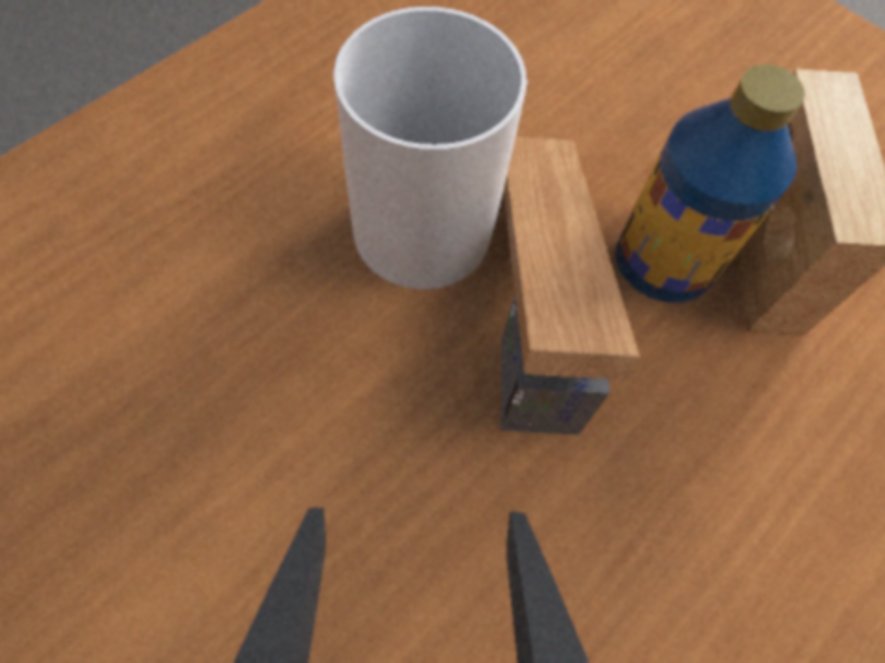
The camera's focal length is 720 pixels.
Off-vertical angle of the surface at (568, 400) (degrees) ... 0
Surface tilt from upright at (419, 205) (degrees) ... 1
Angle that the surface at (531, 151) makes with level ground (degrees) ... 25
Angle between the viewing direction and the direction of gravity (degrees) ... 27
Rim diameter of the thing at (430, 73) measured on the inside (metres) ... 0.091
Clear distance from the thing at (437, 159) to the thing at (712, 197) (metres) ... 0.081
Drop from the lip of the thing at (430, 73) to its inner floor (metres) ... 0.133
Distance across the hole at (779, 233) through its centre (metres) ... 0.036
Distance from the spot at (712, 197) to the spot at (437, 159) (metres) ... 0.143
